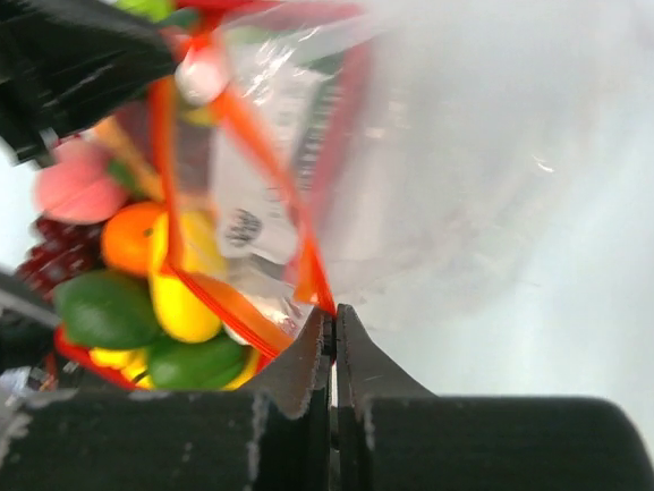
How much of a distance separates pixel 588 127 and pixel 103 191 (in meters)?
0.430

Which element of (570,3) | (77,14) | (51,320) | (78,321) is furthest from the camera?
(51,320)

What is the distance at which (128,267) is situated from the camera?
0.400 meters

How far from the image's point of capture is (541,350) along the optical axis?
39.2 centimetres

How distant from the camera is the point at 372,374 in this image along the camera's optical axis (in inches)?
3.41

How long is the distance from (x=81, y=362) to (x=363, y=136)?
1.576 feet

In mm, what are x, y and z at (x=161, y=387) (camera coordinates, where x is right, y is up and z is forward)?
(-143, -122, 386)

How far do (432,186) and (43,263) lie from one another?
1.281 ft

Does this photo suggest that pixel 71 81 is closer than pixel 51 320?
Yes

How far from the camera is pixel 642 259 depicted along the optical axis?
36.5 centimetres

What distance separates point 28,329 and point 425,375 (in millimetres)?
563

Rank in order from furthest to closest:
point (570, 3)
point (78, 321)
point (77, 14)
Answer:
point (570, 3) > point (78, 321) > point (77, 14)

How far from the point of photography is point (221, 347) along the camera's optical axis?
15.68 inches

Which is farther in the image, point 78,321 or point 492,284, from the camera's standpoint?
point 492,284

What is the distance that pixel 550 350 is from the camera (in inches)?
15.31

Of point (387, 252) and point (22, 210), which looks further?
point (22, 210)

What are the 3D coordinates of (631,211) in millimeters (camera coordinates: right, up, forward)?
(260, 29, 371)

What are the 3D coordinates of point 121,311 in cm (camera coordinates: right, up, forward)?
(-16.7, -5.3, 36.5)

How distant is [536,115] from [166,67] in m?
0.326

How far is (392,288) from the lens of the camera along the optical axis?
45.3 centimetres

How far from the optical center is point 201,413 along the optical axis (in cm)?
3.4

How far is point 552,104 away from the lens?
403mm

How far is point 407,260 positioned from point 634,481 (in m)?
0.423
